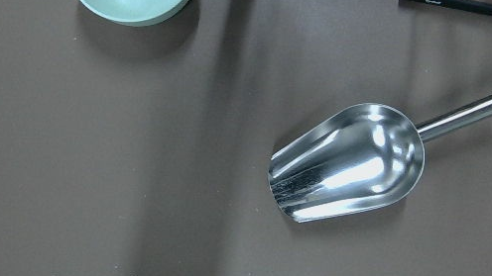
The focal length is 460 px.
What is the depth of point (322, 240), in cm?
45.4
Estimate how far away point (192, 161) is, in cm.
47.3
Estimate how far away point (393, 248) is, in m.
0.450
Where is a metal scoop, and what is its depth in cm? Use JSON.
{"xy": [351, 161], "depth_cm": 44.0}
